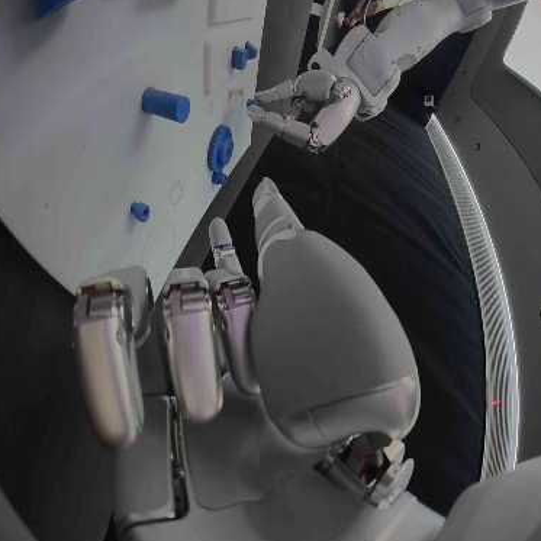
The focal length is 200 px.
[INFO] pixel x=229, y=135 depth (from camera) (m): 0.270
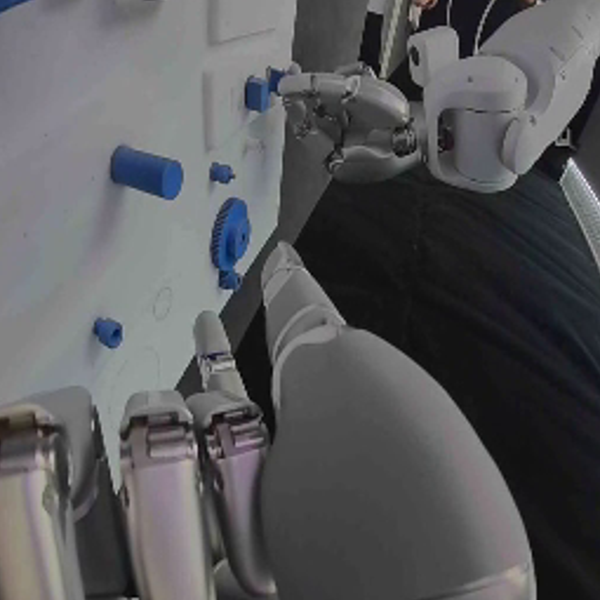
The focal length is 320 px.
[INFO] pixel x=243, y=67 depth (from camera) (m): 0.244
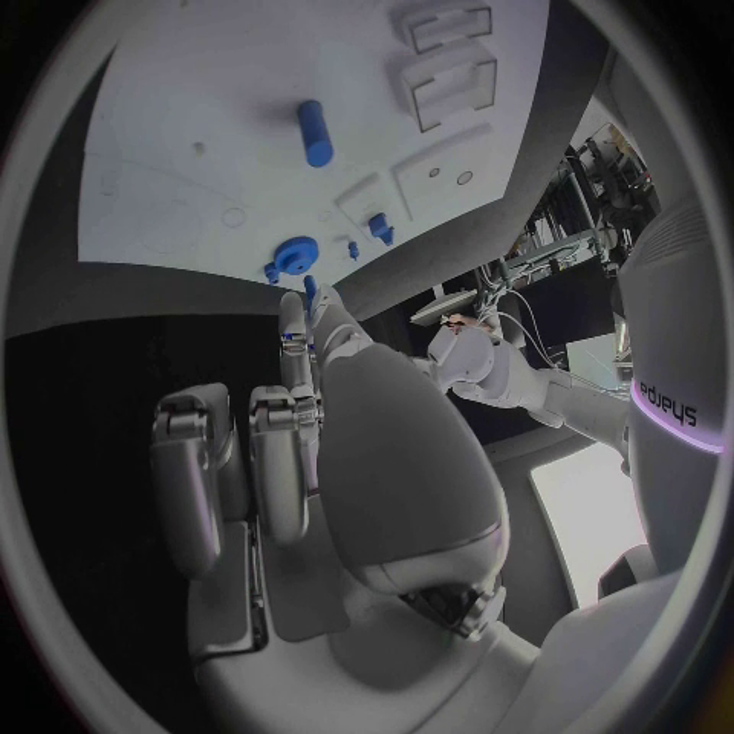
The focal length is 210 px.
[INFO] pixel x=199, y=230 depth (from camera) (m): 0.138
